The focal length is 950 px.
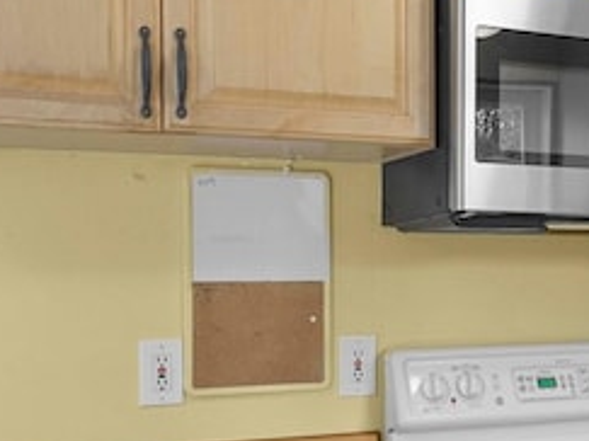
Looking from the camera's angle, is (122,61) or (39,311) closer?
(122,61)

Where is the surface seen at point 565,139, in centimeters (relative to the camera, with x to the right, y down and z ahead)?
(45, -14, 153)

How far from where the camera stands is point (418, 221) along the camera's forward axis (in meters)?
1.70

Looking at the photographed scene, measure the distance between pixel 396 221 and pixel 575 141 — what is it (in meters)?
0.41

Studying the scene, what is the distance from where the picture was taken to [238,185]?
5.93 ft

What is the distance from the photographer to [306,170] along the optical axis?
1833 millimetres

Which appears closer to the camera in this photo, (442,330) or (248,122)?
(248,122)

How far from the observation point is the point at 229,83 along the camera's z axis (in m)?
1.49

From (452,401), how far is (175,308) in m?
0.54

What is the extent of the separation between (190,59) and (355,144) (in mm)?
293

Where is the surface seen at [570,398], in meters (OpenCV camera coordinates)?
(0.55, 0.35, 1.81)

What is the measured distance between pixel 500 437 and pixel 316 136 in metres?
0.71

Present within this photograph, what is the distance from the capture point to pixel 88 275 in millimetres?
1749

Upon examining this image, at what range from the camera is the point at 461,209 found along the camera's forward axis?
148cm

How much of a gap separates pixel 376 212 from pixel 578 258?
468 millimetres

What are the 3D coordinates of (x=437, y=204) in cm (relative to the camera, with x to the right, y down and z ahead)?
(24, -3, 157)

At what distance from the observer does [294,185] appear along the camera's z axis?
1.83m

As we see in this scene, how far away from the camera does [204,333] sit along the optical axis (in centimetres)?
178

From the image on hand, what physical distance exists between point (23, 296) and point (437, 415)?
759mm

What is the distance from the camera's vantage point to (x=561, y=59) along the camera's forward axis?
5.03 feet
